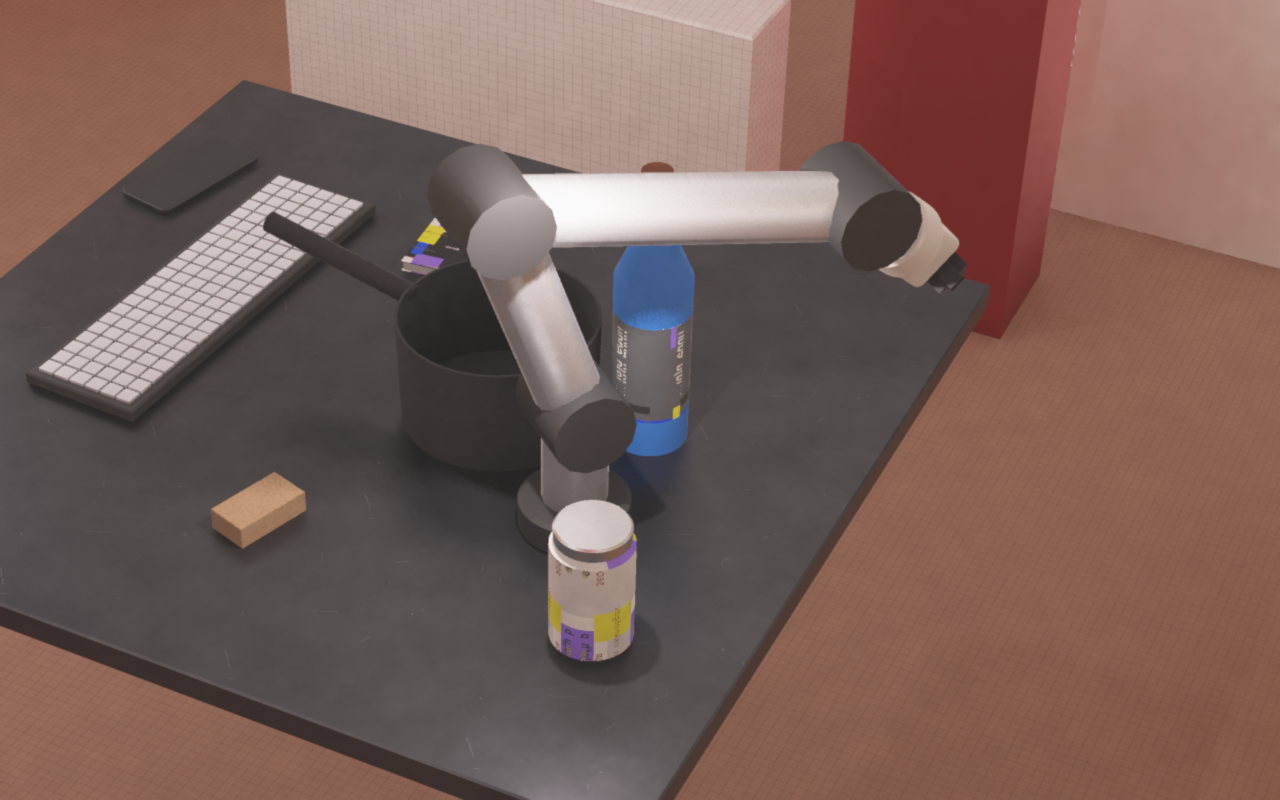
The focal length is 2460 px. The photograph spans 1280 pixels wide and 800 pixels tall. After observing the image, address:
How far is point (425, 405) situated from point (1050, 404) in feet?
5.424

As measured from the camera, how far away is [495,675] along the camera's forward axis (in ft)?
6.991

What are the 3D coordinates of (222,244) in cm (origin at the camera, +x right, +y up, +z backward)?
(-44.6, 16.6, -262.2)

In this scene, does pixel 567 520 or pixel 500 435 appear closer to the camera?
pixel 567 520

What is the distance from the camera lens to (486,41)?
12.353 ft

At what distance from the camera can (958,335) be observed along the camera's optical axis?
2.555 metres

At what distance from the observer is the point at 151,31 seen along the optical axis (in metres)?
4.620

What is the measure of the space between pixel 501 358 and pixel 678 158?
1.293 m

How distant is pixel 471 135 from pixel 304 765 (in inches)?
46.31

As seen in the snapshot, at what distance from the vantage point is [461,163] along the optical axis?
2.037m

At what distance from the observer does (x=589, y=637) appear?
2.123 m

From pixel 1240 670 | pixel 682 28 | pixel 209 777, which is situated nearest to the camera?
pixel 209 777

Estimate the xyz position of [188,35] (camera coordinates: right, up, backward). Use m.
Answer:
(-0.848, 0.684, -4.612)

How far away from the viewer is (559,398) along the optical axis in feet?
7.092

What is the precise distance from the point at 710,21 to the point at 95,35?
152.0 centimetres

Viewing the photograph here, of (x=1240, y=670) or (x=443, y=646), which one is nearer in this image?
(x=443, y=646)

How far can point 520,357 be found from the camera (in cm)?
213.6
